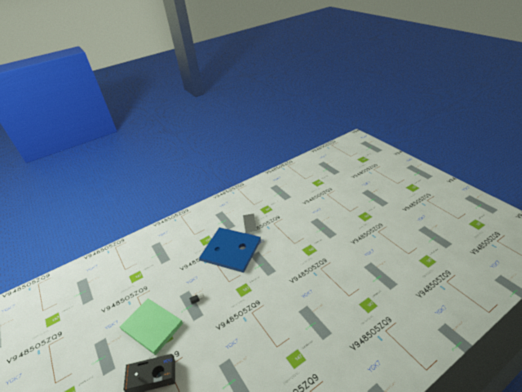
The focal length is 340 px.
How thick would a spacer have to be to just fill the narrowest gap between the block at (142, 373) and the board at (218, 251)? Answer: Around 10.7 inches
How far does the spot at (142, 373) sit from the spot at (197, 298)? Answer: Around 8.4 inches
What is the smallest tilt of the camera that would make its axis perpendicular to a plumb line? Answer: Around 40 deg
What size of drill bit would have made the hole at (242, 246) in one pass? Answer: Around 0.9 inches
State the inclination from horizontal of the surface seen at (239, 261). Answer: Around 0 deg
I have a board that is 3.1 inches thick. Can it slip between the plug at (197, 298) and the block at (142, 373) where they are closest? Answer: Yes
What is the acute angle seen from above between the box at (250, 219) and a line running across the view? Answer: Around 82 deg
